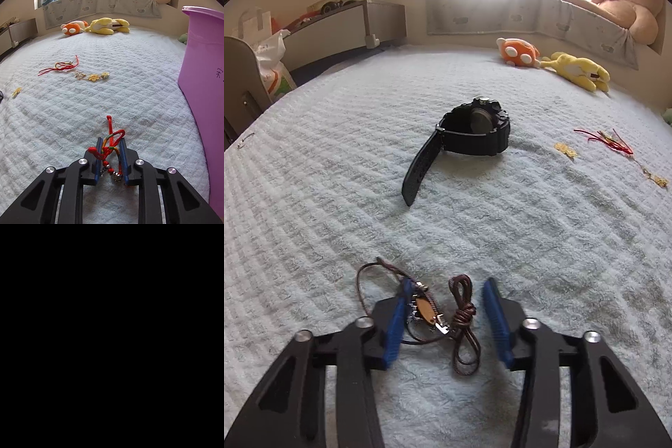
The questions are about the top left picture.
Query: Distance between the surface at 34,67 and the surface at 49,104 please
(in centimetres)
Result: 20.1 centimetres
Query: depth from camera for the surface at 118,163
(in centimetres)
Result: 10.5 centimetres
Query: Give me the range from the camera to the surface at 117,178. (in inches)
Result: 3.6 inches
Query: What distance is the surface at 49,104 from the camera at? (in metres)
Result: 0.149 metres
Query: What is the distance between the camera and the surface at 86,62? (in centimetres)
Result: 23.6 centimetres
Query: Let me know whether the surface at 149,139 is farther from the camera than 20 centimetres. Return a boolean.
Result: False
